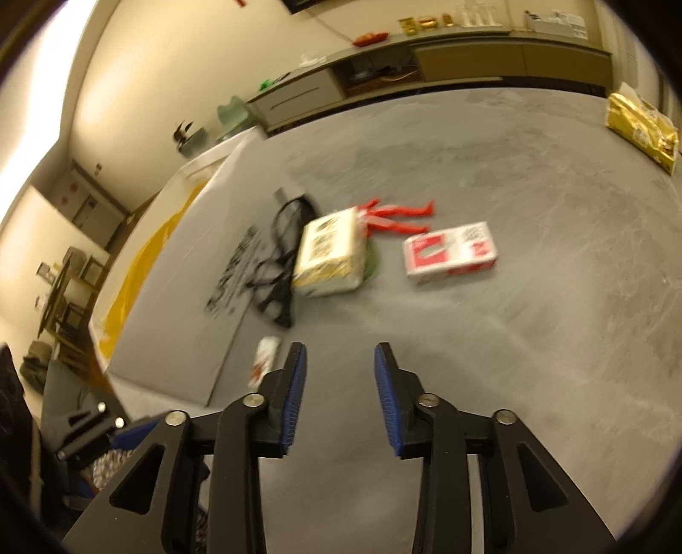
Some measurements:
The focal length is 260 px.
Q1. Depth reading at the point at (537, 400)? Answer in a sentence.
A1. Relative to the camera, the point at (537, 400) sits at a depth of 123 millimeters.

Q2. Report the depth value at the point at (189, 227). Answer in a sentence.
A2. The camera sees the point at (189, 227) at a depth of 211 millimeters.

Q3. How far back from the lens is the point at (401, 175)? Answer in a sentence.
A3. Along the camera's viewing axis, the point at (401, 175) is 288 millimeters out.

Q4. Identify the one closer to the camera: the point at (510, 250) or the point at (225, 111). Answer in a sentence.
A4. Looking at the point at (510, 250) and the point at (225, 111), what sits nearer the lens is the point at (510, 250).

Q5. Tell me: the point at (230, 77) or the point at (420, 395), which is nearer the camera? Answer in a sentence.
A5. Of the point at (230, 77) and the point at (420, 395), the shallower in depth is the point at (420, 395).

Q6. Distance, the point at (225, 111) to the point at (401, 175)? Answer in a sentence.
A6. A straight line from the point at (225, 111) to the point at (401, 175) would be 2137 millimeters long.

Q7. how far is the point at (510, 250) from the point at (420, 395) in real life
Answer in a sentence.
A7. The distance separating the point at (420, 395) and the point at (510, 250) is roughly 168 millimeters.

